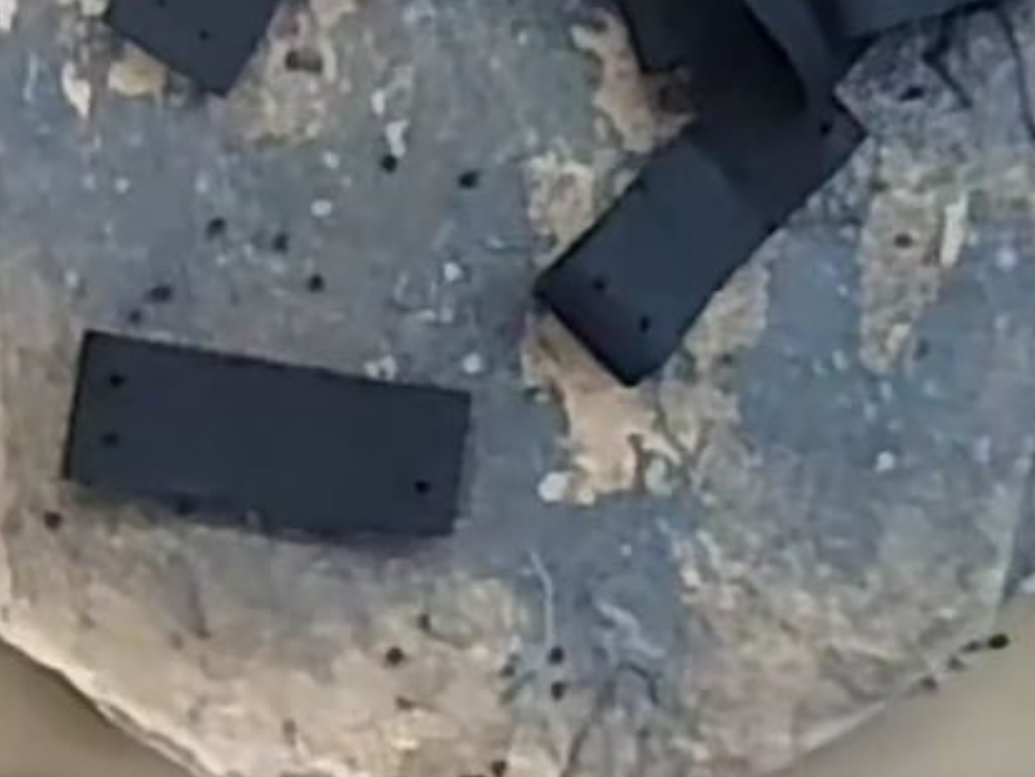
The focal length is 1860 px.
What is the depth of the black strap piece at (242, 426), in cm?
31.3
